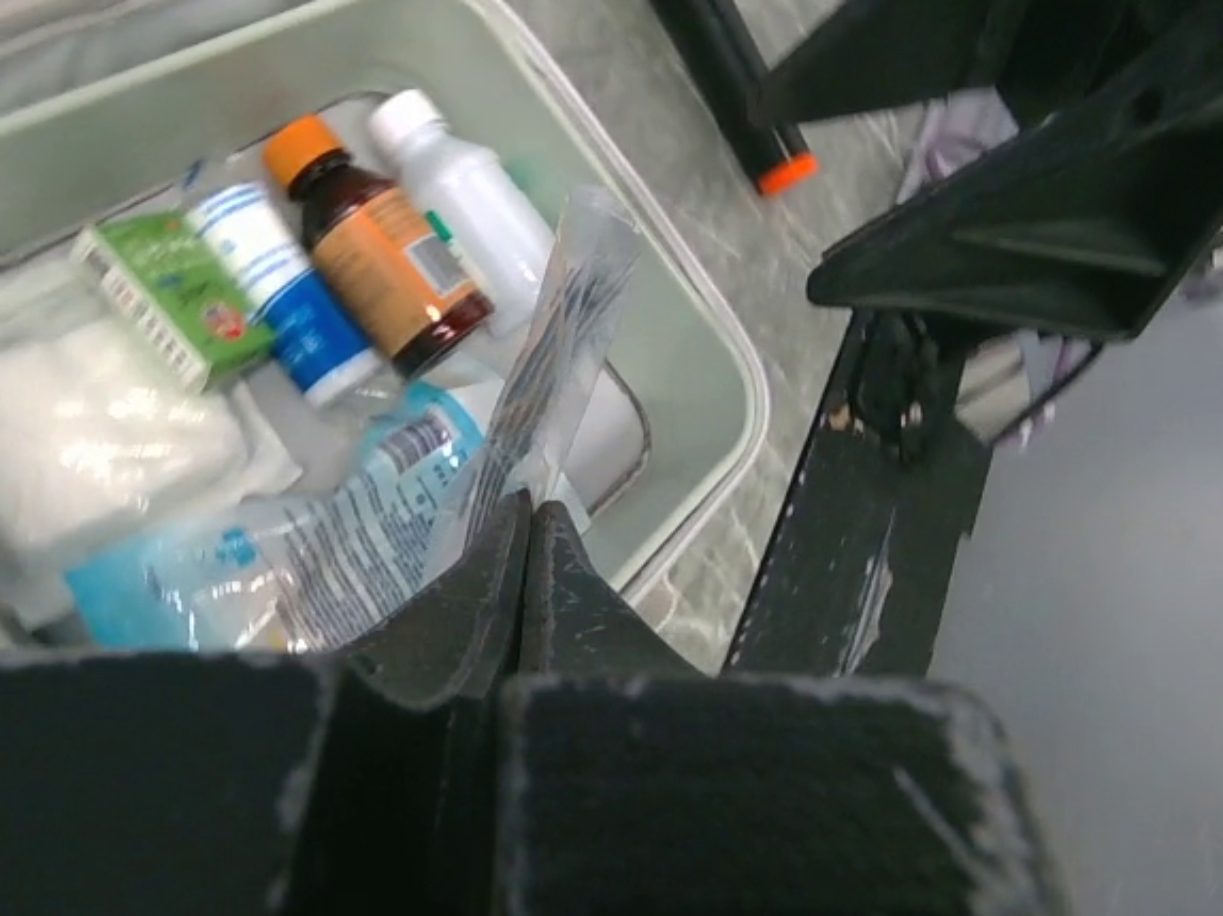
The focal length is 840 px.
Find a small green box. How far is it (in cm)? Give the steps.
Pixel: (162, 280)
Edge pixels: (113, 221), (238, 372)
Apparent span = sqrt((238 - 113)^2 + (372 - 221)^2) = 196 px
Real span: about 6.1 cm
Distance = focal length * real span / apparent span = 840 * 6.1 / 196 = 26.1 cm
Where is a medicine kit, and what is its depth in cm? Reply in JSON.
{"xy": [69, 103], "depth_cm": 23.2}
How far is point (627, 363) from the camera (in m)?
0.380
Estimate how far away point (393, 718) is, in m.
0.041
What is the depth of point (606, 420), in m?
0.385
